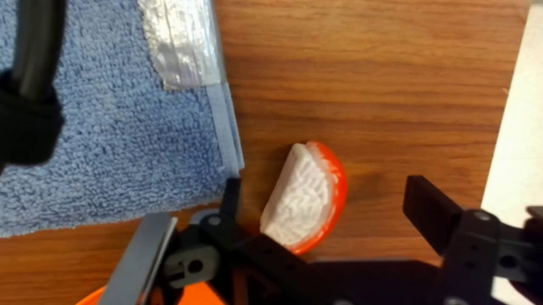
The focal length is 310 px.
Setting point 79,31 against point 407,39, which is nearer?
point 79,31

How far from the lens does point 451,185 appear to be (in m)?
0.187

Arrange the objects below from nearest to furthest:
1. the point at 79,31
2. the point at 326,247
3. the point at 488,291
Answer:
the point at 488,291
the point at 79,31
the point at 326,247

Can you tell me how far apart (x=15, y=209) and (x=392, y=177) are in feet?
0.647

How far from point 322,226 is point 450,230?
60 mm

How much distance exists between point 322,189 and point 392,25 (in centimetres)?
9.0

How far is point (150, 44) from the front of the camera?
0.140m

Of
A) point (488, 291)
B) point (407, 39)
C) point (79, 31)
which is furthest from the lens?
point (407, 39)

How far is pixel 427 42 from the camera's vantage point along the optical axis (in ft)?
0.529

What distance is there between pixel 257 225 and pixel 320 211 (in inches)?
1.61

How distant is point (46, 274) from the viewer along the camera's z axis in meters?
0.174

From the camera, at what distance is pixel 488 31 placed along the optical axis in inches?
6.43

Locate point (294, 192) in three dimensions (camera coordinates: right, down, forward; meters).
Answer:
(0.011, 0.020, 0.158)

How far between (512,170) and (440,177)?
4.6cm

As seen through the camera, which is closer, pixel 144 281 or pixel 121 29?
pixel 144 281

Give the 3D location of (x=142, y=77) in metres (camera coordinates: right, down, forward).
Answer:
(-0.060, -0.035, 0.143)

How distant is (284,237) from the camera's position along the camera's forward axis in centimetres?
16.3

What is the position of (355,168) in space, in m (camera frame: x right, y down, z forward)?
(0.047, 0.009, 0.177)

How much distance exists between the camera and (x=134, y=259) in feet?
0.304

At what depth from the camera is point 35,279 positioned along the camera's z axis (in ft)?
0.572

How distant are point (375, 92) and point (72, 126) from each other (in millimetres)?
151

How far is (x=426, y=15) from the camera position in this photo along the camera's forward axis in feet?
0.517

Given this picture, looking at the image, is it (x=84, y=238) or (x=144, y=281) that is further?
(x=84, y=238)
